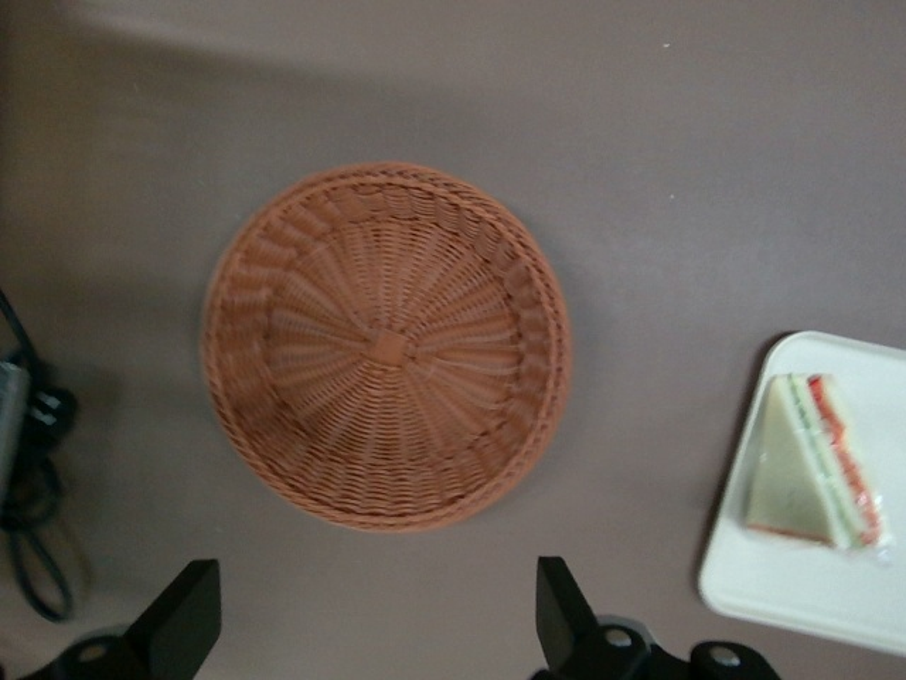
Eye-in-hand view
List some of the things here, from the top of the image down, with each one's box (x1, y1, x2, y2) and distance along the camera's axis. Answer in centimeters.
- brown wicker basket: [202, 163, 570, 531]; 47.4 cm
- white tray: [699, 332, 906, 654]; 49.9 cm
- wrapped sandwich: [746, 374, 892, 550]; 44.9 cm

